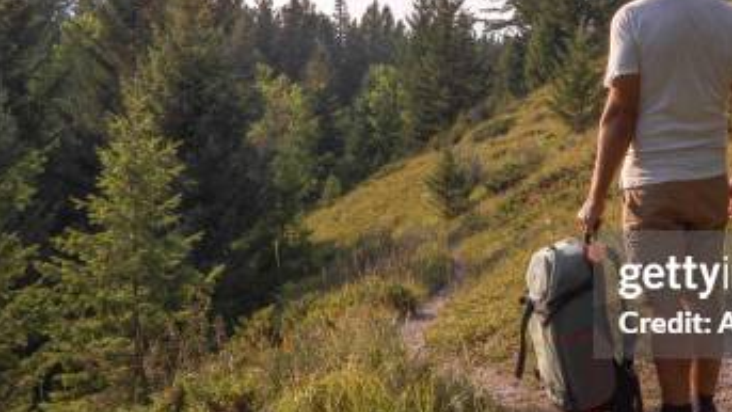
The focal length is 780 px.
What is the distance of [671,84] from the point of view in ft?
11.2

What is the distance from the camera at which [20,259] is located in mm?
11449

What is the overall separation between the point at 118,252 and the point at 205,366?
5101 millimetres

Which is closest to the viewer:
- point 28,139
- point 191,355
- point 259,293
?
point 191,355

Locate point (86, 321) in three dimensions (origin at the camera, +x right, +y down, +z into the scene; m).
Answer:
(-3.68, 1.53, 11.11)

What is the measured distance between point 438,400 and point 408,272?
8795 millimetres

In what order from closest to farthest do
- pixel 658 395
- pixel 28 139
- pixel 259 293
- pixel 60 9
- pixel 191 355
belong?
pixel 658 395
pixel 191 355
pixel 259 293
pixel 28 139
pixel 60 9

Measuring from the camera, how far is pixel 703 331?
3.70 meters

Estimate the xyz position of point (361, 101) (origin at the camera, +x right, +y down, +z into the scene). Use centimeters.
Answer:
(-26, -892, 6664)

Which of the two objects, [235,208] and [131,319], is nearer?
[131,319]

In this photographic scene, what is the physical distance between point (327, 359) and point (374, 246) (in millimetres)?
16851

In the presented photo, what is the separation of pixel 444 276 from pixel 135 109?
5.83m

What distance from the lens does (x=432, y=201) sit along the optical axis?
2471 cm

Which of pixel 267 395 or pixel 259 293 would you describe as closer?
pixel 267 395

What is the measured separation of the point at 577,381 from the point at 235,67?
18.3 metres

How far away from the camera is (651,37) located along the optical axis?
132 inches

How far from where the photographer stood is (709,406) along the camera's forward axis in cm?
410

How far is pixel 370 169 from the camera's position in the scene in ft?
160

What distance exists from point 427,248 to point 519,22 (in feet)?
131

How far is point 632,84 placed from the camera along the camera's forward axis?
344 cm

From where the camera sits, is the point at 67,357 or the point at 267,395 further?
the point at 67,357

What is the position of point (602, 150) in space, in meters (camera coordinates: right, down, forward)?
(1.11, -0.26, 3.52)

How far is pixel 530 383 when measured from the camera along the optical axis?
5491 mm
